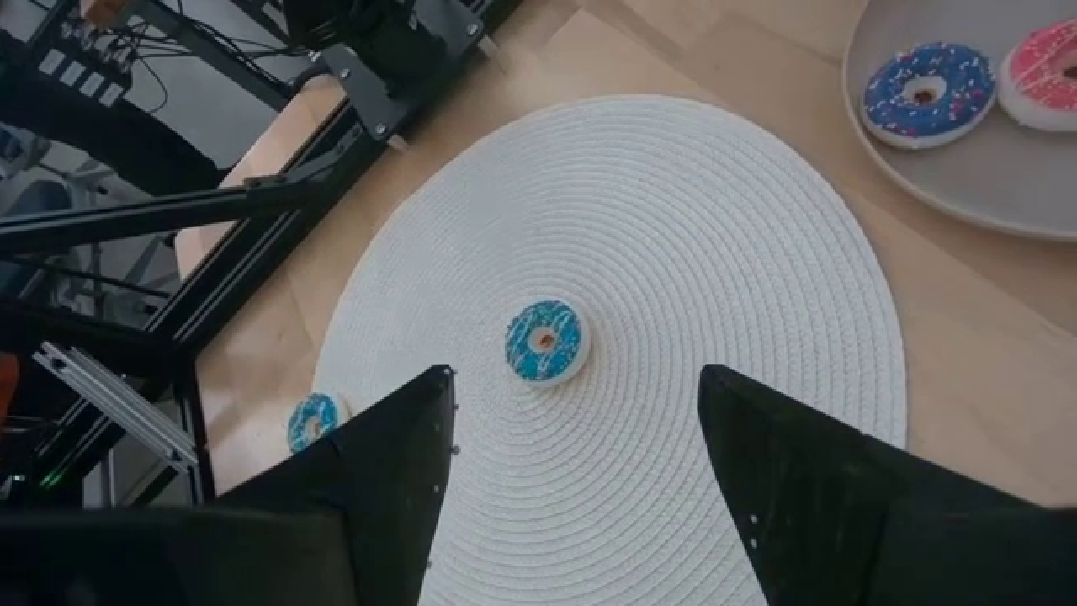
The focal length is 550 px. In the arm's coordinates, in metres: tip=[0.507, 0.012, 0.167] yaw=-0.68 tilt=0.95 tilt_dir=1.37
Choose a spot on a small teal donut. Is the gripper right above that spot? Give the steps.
Small teal donut: at (546, 342)
Going straight down, the gripper lands at: (772, 484)
Error right in the image ≈ -0.098 m
Error up in the image ≈ 0.079 m
Image right, in the arm's axes = (cos(yaw), sin(yaw)) = (cos(-0.68), sin(-0.68)) = (0.778, -0.629)
Image up, in the arm's axes = (-sin(yaw), cos(yaw)) = (0.629, 0.778)
Move = error right × image right + error up × image up = -0.098 × (0.778, -0.629) + 0.079 × (0.629, 0.778) = (-0.027, 0.123) m
New position = tip + move = (0.507, 0.012) + (-0.027, 0.123) = (0.480, 0.135) m
Length of the move = √((-0.027)² + 0.123²) = 0.126 m
Lined up (within 0.02 m)? 0.126 ≥ 0.02, so no
